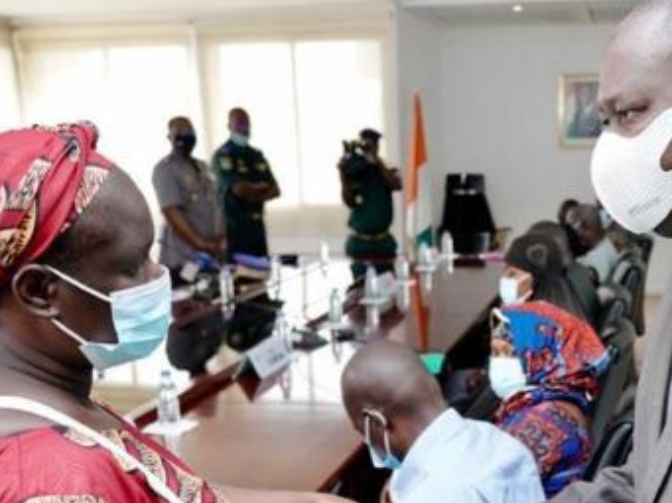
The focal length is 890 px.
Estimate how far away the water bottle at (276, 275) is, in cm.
563.7
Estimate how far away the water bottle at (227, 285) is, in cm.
464.8
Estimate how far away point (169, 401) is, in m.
2.566
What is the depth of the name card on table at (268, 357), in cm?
323.4
